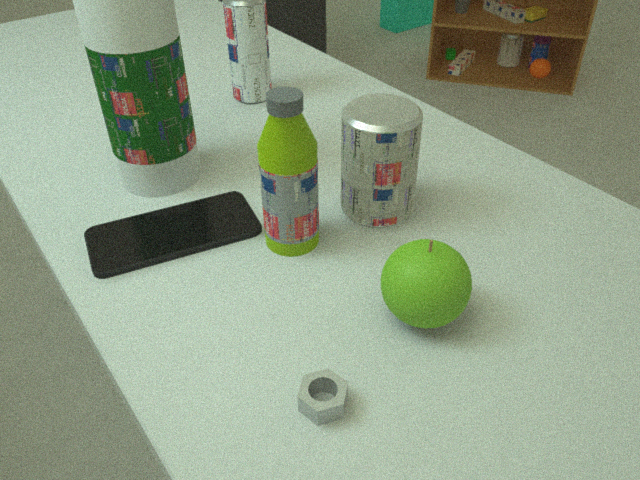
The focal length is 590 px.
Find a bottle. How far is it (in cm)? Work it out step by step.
Location: (288, 175)
Edge pixels: (286, 87), (289, 256)
Size in pixels = √((289 - 286)² + (256 - 87)²) = 169 px
True size ≈ 15.3 cm
Depth = focal length · true size / size in pixels = 590 · 15.3 / 169 = 53.4 cm
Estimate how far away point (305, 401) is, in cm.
39.8
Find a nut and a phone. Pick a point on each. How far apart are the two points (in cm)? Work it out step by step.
Nut: at (318, 386), depth ≈ 41.9 cm
Phone: at (169, 234), depth ≈ 55.8 cm
Difference in the image plane ≈ 17.9 cm
Depth difference = 55.8 - 41.9 = 13.9 cm
Distance = √(difference in the image plane² + depth difference²) = √(17.9² + 13.9²) = 22.7 cm
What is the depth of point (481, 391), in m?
0.423
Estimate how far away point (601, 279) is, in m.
0.513
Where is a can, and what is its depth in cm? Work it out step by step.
Location: (379, 158)
Edge pixels: (380, 227), (382, 94)
Size in pixels = √((382 - 380)² + (227 - 94)²) = 133 px
True size ≈ 12.5 cm
Depth = focal length · true size / size in pixels = 590 · 12.5 / 133 = 55.5 cm
